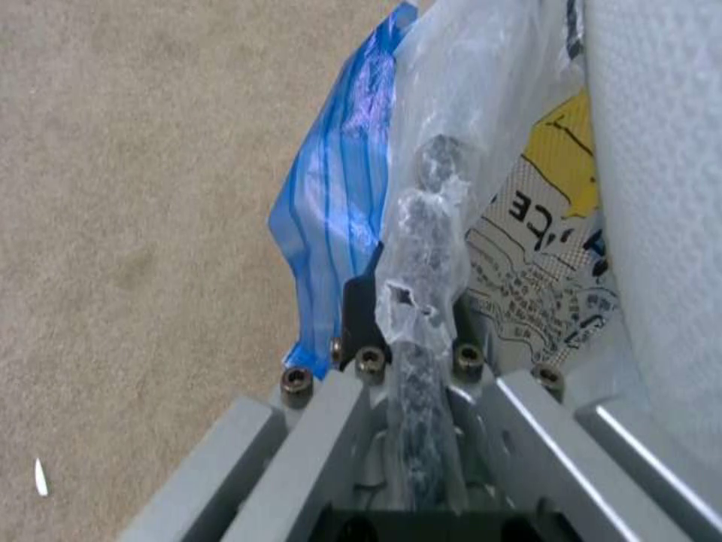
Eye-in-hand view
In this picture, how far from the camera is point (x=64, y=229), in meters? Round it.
Roughly 0.43 meters
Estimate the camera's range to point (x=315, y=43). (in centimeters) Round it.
Roughly 59 centimeters
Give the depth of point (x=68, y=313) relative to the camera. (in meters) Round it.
Roughly 0.40 meters
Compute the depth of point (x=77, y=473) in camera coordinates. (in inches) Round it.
Roughly 14 inches
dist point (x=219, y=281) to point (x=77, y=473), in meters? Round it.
Roughly 0.20 meters
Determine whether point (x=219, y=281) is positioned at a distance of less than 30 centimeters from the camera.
No
